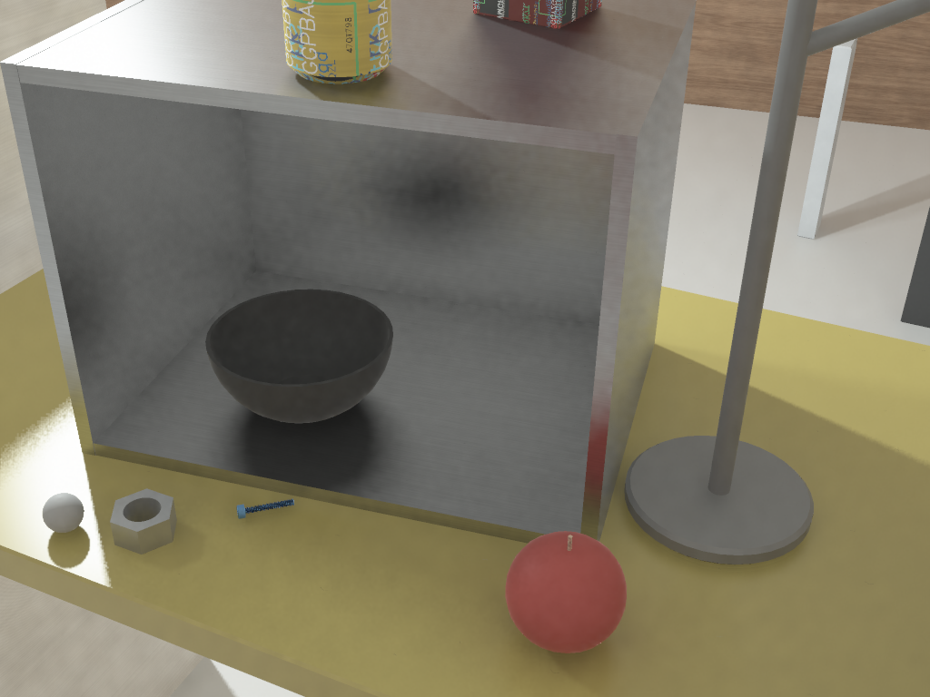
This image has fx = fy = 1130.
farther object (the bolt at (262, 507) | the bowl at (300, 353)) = bowl
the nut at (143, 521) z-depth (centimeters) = 74.6
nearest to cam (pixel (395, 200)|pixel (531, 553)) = pixel (531, 553)
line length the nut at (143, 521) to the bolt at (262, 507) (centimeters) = 8.0
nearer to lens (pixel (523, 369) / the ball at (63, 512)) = ball at (63, 512)
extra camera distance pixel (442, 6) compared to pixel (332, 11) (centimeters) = 16.9
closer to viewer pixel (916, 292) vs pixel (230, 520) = pixel (230, 520)
